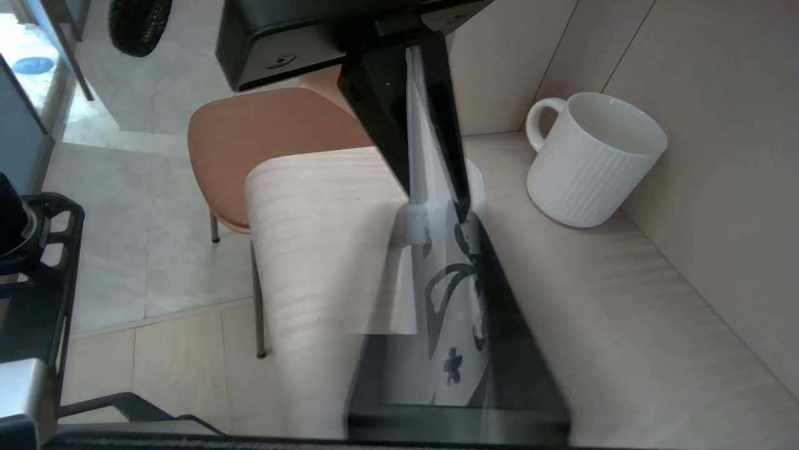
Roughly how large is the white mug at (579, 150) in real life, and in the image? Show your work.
Actual size ≈ 12.1 cm
Endpoints: (536, 204), (621, 100)
Apparent size = sqrt((621 - 536)^2 + (204 - 100)^2) = 134 px
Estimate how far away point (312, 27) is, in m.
0.11
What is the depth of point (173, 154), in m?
1.44
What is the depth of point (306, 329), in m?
0.28
